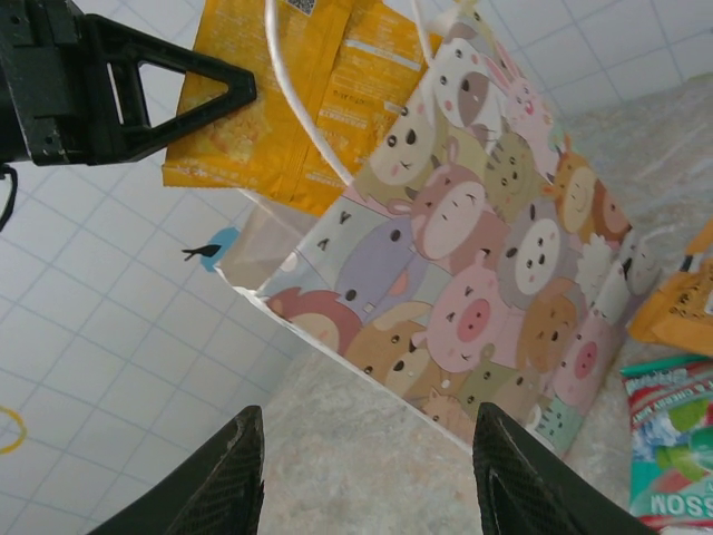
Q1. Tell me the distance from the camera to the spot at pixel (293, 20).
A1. 23.6cm

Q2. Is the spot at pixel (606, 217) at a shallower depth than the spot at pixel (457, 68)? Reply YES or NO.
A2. NO

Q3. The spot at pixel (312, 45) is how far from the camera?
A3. 24.0cm

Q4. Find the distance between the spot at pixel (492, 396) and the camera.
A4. 27.2cm

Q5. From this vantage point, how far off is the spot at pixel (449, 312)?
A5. 24.1cm

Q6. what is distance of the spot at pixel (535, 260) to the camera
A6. 26.9cm

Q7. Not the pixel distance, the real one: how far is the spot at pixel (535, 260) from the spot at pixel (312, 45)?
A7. 18.2cm

